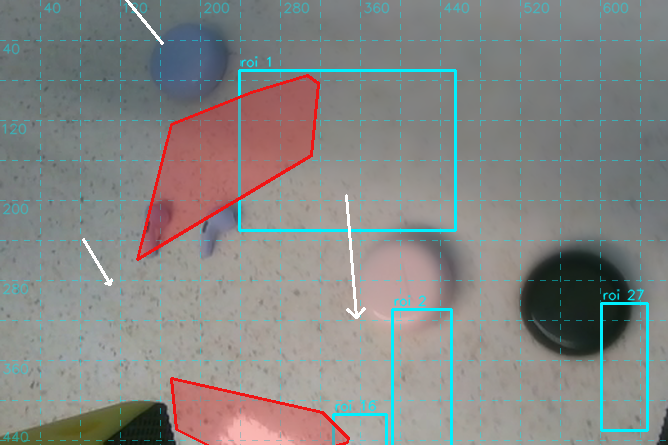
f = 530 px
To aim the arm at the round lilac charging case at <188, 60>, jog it 5 inches left and 1 inch up.
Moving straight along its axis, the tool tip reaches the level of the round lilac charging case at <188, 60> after 10 inches.
